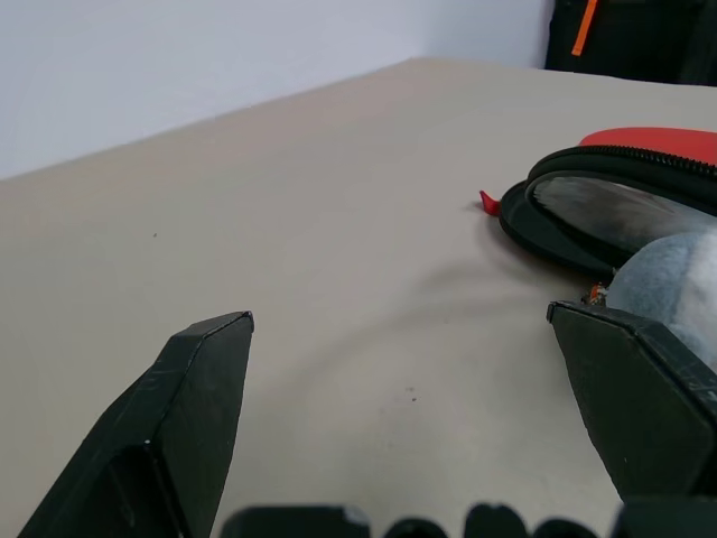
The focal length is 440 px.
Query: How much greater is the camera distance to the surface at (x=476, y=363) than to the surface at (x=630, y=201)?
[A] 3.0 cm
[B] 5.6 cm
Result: [A] 3.0 cm
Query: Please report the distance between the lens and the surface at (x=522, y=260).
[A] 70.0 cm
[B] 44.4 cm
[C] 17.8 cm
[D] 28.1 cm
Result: [D] 28.1 cm
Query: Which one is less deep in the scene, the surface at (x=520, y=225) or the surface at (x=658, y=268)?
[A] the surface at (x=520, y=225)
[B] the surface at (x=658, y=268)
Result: [B] the surface at (x=658, y=268)
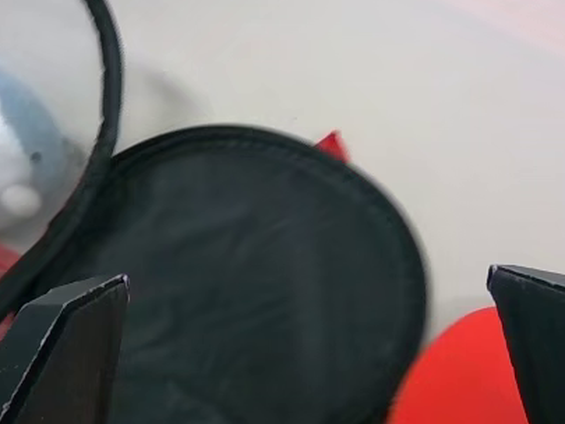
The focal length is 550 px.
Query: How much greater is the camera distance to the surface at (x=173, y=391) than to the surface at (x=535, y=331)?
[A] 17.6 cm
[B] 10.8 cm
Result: [B] 10.8 cm
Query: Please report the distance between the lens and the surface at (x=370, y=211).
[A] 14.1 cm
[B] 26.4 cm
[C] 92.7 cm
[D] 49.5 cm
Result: [B] 26.4 cm
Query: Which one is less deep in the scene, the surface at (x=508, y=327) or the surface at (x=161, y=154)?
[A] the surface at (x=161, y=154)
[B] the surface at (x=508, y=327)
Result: [B] the surface at (x=508, y=327)
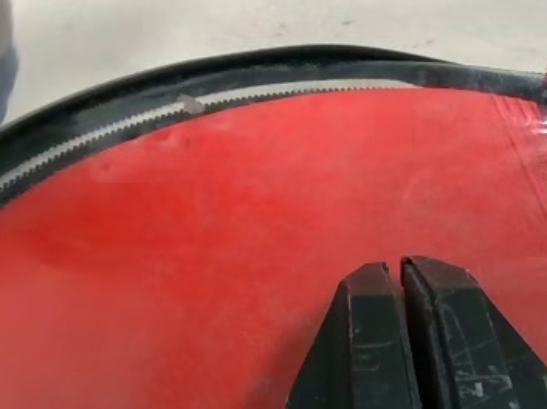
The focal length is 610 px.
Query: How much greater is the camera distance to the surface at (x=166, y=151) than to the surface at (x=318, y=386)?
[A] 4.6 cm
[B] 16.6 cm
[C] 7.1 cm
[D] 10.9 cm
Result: [C] 7.1 cm
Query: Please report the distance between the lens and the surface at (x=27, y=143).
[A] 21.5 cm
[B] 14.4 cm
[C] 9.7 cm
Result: [B] 14.4 cm
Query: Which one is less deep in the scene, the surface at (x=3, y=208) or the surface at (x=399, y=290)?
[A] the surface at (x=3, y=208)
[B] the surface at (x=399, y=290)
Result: [B] the surface at (x=399, y=290)
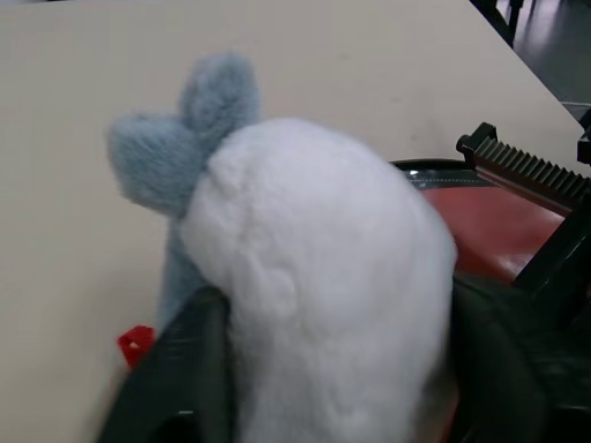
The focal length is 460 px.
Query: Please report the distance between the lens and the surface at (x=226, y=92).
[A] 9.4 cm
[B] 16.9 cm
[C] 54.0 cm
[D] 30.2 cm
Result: [A] 9.4 cm
